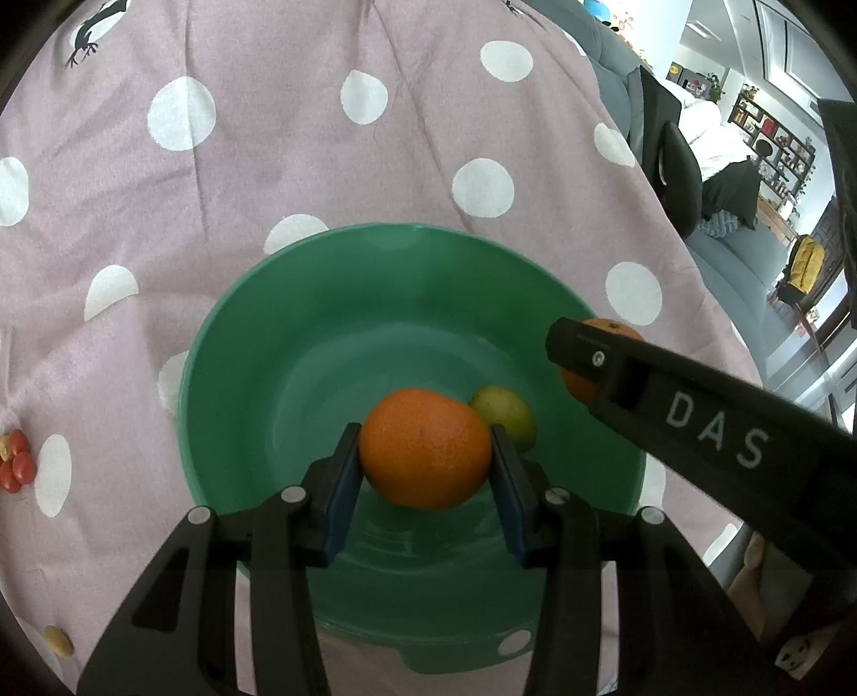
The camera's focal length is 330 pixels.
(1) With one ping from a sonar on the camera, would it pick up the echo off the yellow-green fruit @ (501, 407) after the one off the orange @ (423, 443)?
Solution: yes
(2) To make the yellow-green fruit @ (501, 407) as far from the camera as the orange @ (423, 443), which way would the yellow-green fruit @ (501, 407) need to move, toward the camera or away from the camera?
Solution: toward the camera
